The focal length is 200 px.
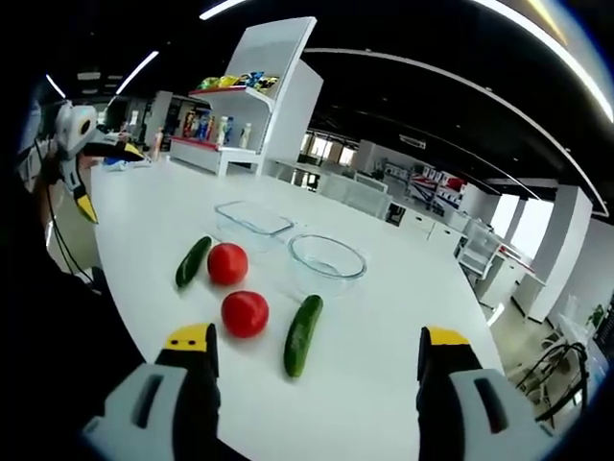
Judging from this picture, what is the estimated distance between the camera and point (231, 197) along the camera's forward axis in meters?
0.75

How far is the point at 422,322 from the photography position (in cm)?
37.0

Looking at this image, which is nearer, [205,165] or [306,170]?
[205,165]

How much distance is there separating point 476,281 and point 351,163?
5.27 metres

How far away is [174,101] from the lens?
4618mm

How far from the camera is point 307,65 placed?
8.374 feet

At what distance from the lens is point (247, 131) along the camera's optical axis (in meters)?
1.16

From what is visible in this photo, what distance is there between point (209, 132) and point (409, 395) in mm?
1552

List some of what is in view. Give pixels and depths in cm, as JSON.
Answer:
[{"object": "white counter", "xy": [384, 327], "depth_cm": 33.6}]

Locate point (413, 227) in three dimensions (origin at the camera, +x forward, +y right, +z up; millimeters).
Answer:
(2220, 1114, 51)

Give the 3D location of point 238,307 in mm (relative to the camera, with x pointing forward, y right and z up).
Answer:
(227, -102, -96)

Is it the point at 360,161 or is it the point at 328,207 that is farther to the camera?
the point at 360,161

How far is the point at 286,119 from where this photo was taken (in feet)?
9.22

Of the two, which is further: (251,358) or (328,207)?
(328,207)

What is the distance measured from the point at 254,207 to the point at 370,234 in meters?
0.49

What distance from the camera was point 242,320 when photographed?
0.22 m

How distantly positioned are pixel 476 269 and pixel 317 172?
8.476ft

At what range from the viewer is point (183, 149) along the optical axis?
3.596 ft
